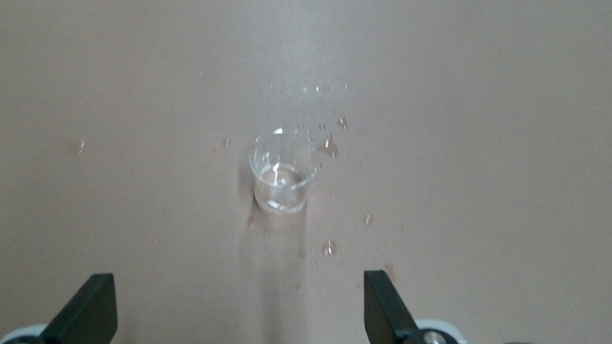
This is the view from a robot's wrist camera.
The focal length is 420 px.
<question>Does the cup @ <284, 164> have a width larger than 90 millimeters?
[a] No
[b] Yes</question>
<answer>a</answer>
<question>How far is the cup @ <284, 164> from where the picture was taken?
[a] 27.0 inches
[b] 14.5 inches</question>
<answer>b</answer>
